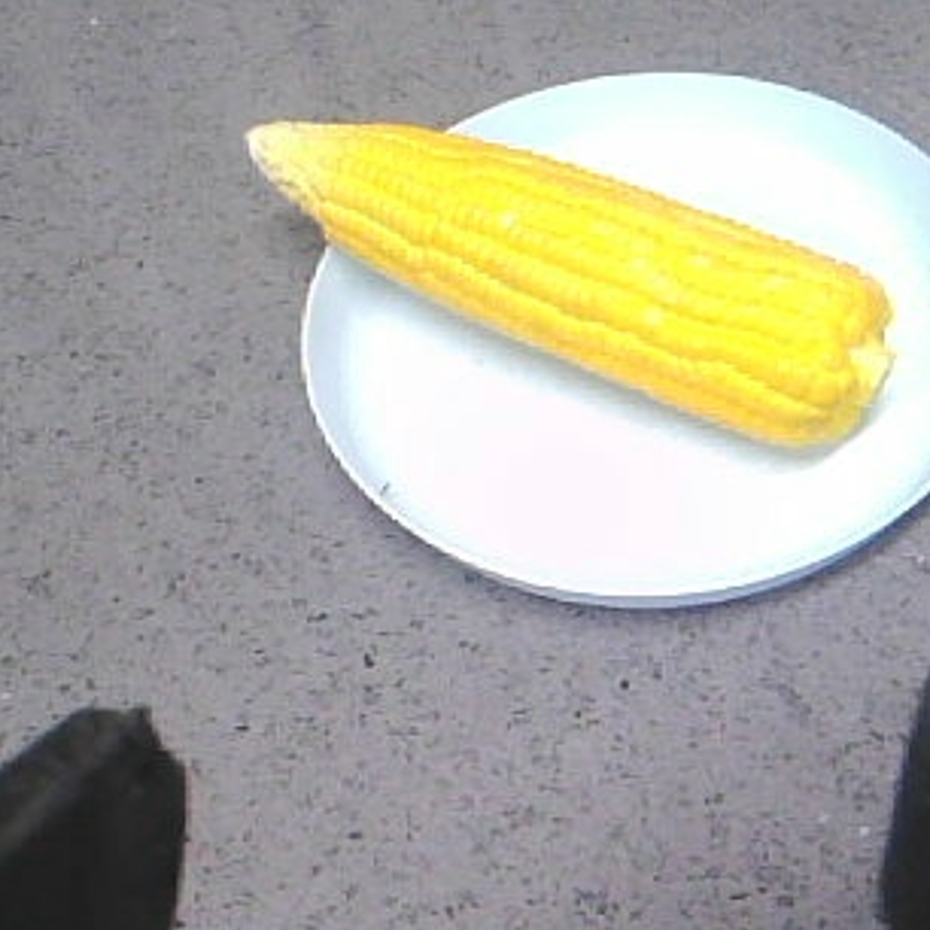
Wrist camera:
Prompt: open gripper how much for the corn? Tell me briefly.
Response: Approximately 4.5 centimetres.

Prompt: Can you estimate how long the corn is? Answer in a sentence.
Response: It's 18.3 centimetres long.

